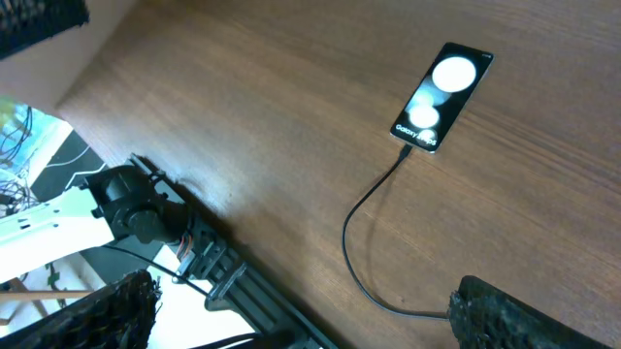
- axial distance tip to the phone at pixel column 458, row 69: 39.4 cm
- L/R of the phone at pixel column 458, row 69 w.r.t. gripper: Right
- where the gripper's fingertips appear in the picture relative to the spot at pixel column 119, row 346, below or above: Above
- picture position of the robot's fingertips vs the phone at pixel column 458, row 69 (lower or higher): Lower
